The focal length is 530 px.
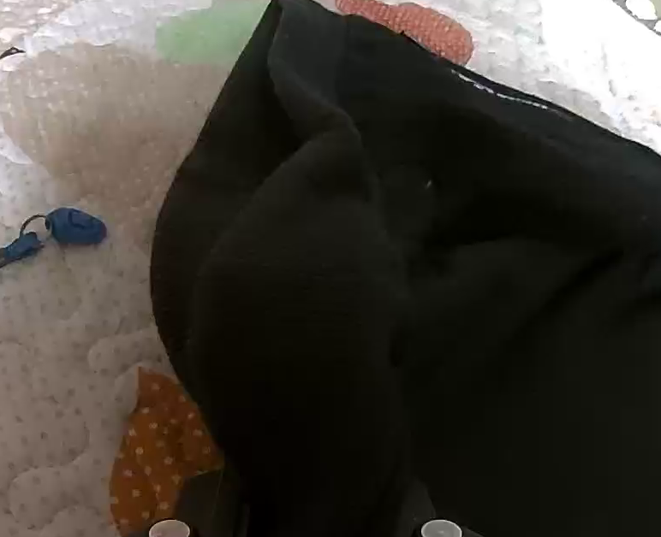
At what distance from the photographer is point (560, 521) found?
13.1 cm

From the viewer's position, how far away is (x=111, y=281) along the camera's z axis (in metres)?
0.14

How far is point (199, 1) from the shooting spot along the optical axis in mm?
256

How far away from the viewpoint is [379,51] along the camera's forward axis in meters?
0.23

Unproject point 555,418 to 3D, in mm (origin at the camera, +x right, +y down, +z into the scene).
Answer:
(70, 45, 148)

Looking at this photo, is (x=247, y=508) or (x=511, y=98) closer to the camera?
(x=247, y=508)

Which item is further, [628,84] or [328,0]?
[628,84]

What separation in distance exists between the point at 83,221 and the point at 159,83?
0.08 meters

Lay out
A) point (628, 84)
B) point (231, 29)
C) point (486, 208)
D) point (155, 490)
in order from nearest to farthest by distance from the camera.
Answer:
point (155, 490)
point (486, 208)
point (231, 29)
point (628, 84)

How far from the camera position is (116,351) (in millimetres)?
134

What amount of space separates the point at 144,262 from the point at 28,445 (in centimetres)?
6.5

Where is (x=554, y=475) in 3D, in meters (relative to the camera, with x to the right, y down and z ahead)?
(0.067, 0.060, 0.138)

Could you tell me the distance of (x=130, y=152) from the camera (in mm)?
177

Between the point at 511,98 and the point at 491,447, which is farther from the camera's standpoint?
the point at 511,98

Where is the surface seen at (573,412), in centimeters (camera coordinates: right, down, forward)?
(7.8, 4.4, 15.1)

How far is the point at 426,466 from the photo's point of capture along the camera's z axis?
0.13 meters

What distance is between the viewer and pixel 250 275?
0.09 metres

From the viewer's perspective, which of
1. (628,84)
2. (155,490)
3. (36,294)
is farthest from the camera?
(628,84)

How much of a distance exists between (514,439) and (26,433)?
13.3cm

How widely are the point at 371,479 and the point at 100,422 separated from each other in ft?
0.24

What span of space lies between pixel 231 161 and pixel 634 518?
0.563 feet

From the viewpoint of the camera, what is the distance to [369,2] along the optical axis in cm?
30.7

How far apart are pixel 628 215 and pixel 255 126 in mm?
154
